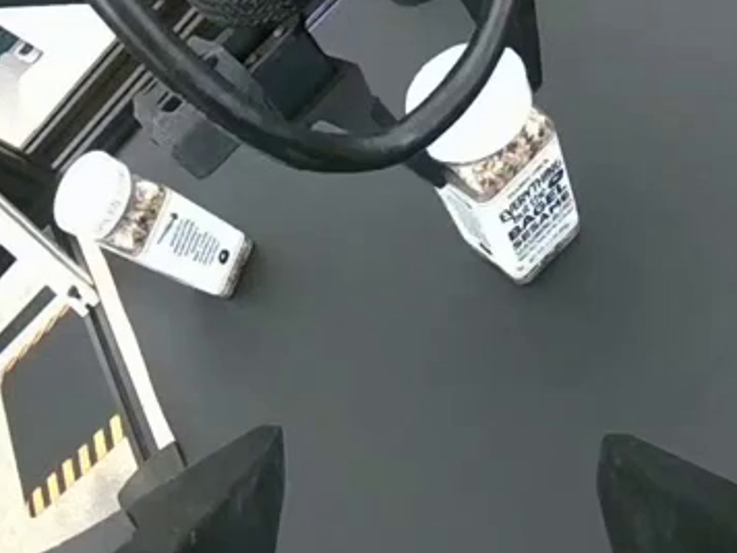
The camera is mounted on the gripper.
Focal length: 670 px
In the real world, the longest dimension of the white-lidded jar at [116, 210] is about 4.3 inches.
The width across the white-lidded jar at [116, 210] works out to 1.7 inches.
In this image, the depth of the white-lidded jar at [116, 210] is roughly 13.4 inches.
